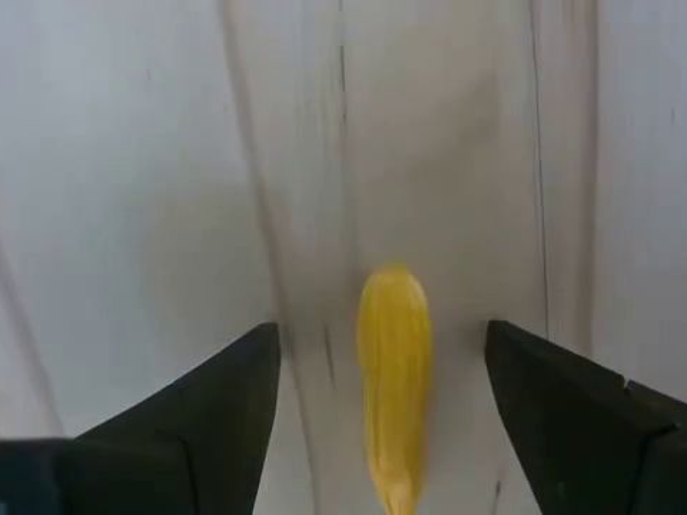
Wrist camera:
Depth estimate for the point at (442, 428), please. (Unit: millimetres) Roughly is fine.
115 millimeters

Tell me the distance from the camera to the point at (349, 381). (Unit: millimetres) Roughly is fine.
111 millimeters

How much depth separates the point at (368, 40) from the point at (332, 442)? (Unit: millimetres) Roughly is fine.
27 millimeters

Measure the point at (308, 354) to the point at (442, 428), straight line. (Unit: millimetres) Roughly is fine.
39 millimeters

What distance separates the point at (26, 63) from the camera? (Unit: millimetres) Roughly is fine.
91 millimeters

